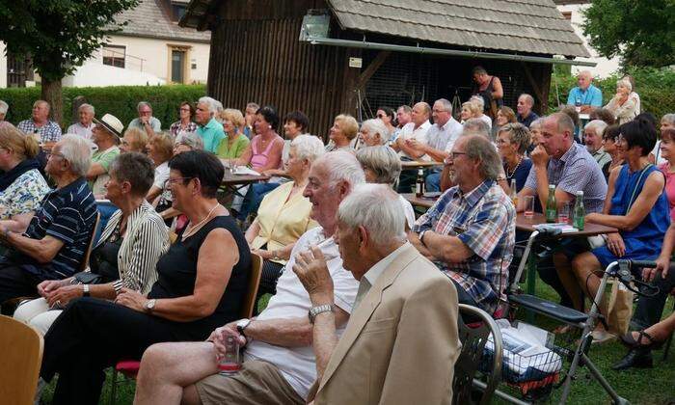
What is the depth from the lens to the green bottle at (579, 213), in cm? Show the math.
Edge pixels: (580, 190), (578, 230)
Actual size across the view ≈ 28.4 cm
Size in pixels = √((580 − 578)² + (230 − 190)²) = 40 px
Focal length ≈ 850 px
Depth = focal length × actual size ÷ size in pixels = 850 × 28.4 ÷ 40 = 603.5 cm
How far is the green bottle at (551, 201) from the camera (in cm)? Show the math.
Edge pixels: (551, 184), (551, 222)
Actual size across the view ≈ 28.7 cm
Size in pixels = 222 − 184 = 38 px
Depth = focal length × actual size ÷ size in pixels = 850 × 28.7 ÷ 38 = 642.0 cm
